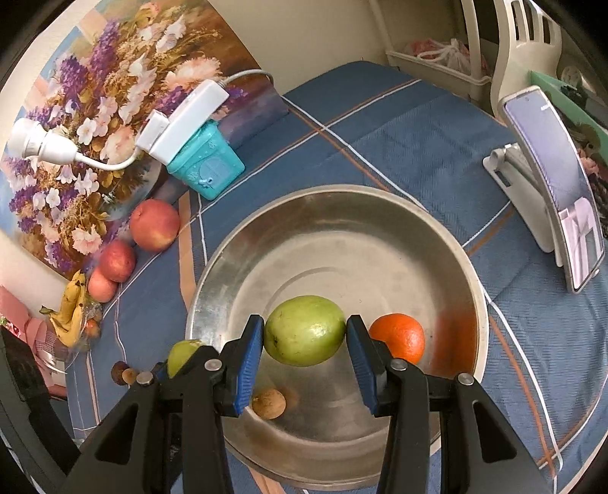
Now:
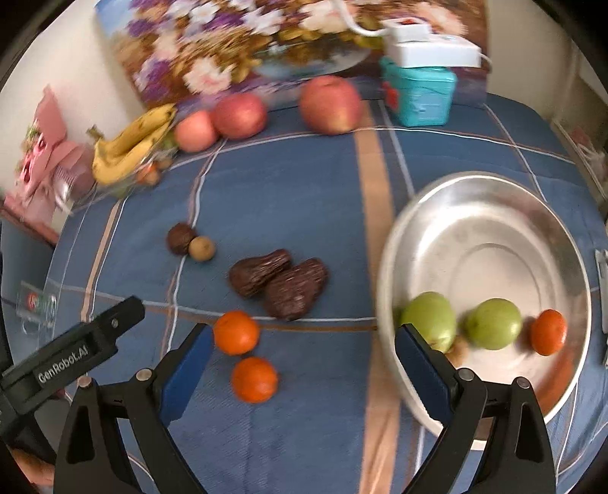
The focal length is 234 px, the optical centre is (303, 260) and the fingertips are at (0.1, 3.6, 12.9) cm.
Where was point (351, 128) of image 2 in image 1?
[173, 236]
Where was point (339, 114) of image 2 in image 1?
[154, 235]
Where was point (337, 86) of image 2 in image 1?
[143, 214]
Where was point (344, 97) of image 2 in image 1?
[152, 219]
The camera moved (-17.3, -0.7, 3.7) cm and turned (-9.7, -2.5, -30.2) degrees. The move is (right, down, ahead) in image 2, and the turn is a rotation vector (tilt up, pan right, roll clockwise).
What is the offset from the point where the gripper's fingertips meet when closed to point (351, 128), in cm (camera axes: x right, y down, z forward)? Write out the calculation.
In image 1: (173, 236)
Lens distortion: too large to triangulate
Depth ≈ 24.3 cm
Right of the camera ≈ 5.8 cm
Down from the camera ≈ -15.8 cm
Offset = (right, down, depth) − fingertips = (5.8, -15.8, 24.3) − (0.1, 3.6, 12.9) = (5.7, -19.4, 11.4) cm
Between the fingers? no
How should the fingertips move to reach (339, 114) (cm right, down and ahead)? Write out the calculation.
In image 1: (154, 235)
Lens distortion: too large to triangulate
Depth ≈ 22.2 cm
Right of the camera ≈ 4.0 cm
Down from the camera ≈ -16.4 cm
Offset = (right, down, depth) − fingertips = (4.0, -16.4, 22.2) − (0.1, 3.6, 12.9) = (3.9, -20.0, 9.3) cm
Between the fingers? no
